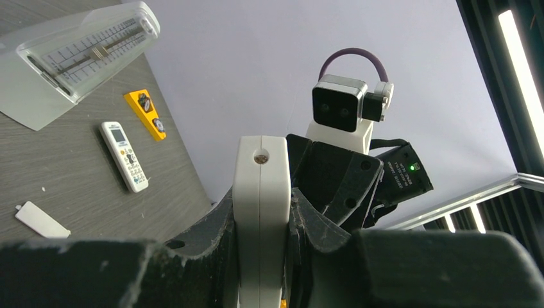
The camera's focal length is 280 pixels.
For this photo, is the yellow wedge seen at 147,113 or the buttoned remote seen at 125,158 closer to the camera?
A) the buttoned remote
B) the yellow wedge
A) the buttoned remote

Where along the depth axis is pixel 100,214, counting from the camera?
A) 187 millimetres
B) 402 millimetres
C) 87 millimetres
B) 402 millimetres

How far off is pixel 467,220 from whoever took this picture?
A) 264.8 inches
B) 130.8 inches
B) 130.8 inches

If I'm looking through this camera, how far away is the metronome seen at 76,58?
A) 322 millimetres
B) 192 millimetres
A) 322 millimetres

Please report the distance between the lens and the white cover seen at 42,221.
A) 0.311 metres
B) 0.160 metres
A) 0.311 metres

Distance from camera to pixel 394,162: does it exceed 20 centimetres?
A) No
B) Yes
B) Yes

